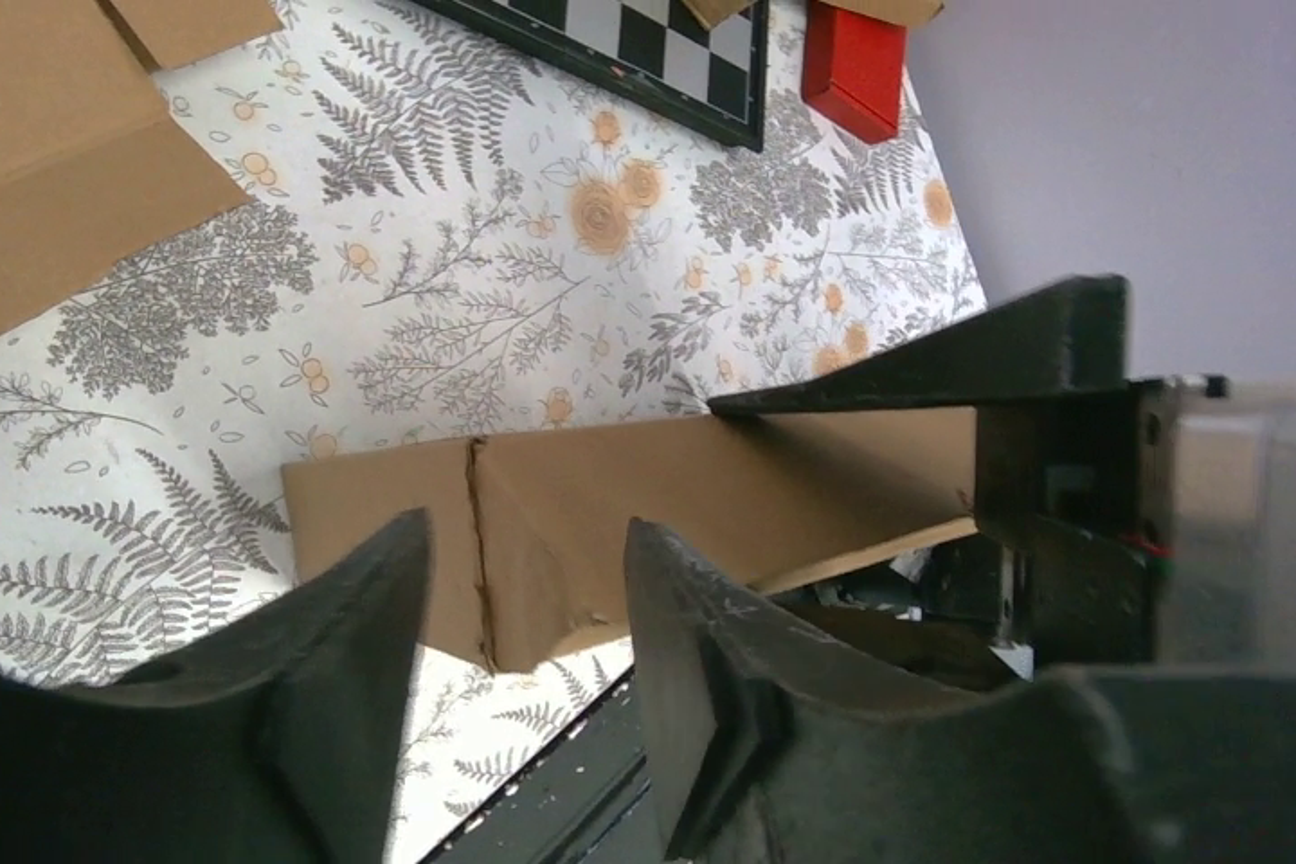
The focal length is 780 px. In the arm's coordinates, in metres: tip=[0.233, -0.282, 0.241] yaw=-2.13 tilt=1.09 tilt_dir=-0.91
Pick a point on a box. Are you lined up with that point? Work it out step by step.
Box: pixel (801, 495)
Going straight down, the gripper lands at: (249, 529)
Offset right in the image ≈ 0.102 m
Offset up in the image ≈ 0.011 m
Image right, in the arm's axes = (cos(yaw), sin(yaw)) = (cos(-2.13), sin(-2.13)) = (-0.531, -0.848)
Image up, in the arm's axes = (-sin(yaw), cos(yaw)) = (0.848, -0.531)
Move = offset right × image right + offset up × image up = 0.102 × (-0.531, -0.848) + 0.011 × (0.848, -0.531) = (-0.045, -0.092) m
Goal = tip + move = (0.233, -0.282) + (-0.045, -0.092) = (0.188, -0.374) m
Length of the move = √((-0.045)² + (-0.092)²) = 0.102 m
Lined up (within 0.02 m)? 0.102 ≥ 0.02, so no
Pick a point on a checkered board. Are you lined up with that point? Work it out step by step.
Checkered board: pixel (638, 45)
Going straight down, the gripper lands at: (249, 529)
Offset right in the image ≈ 0.199 m
Offset up in the image ≈ 0.280 m
Image right, in the arm's axes = (cos(yaw), sin(yaw)) = (cos(-2.13), sin(-2.13)) = (-0.531, -0.848)
Image up, in the arm's axes = (-sin(yaw), cos(yaw)) = (0.848, -0.531)
Move = offset right × image right + offset up × image up = 0.199 × (-0.531, -0.848) + 0.280 × (0.848, -0.531) = (0.132, -0.317) m
Goal = tip + move = (0.233, -0.282) + (0.132, -0.317) = (0.365, -0.599) m
Length of the move = √(0.132² + (-0.317)²) = 0.343 m
Lined up (within 0.02 m)? 0.343 ≥ 0.02, so no
